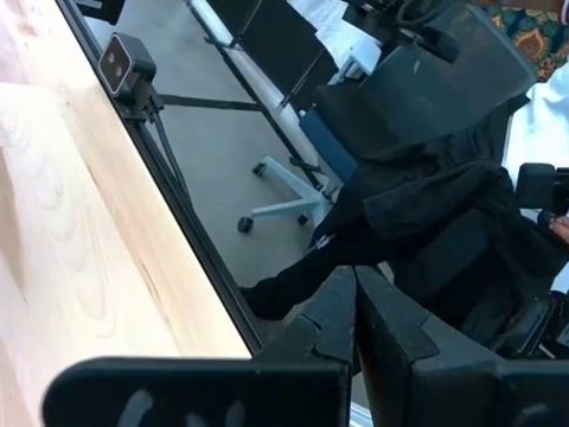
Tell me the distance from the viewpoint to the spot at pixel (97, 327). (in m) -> 0.26
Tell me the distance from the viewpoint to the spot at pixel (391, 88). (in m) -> 1.43
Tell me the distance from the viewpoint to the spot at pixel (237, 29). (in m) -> 2.56
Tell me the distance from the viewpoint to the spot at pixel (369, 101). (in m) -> 1.50
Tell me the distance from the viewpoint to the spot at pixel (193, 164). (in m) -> 1.66
